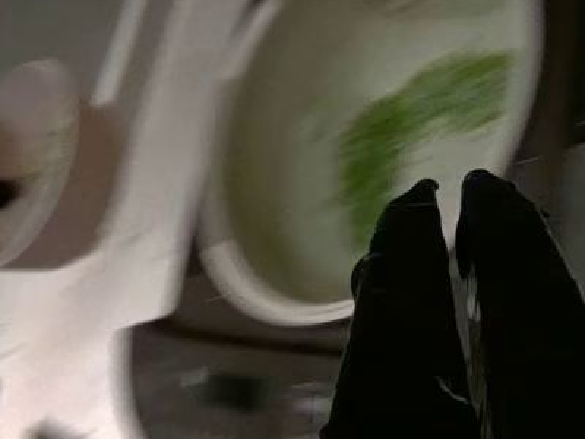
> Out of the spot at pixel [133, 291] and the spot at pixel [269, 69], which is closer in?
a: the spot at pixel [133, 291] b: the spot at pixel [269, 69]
b
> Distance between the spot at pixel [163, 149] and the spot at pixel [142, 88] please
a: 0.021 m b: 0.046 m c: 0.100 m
c
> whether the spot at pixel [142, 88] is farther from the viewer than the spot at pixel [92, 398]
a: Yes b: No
a
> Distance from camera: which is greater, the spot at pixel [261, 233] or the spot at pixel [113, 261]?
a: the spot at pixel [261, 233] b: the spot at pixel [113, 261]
b
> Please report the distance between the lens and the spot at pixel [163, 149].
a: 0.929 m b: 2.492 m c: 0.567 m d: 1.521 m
a
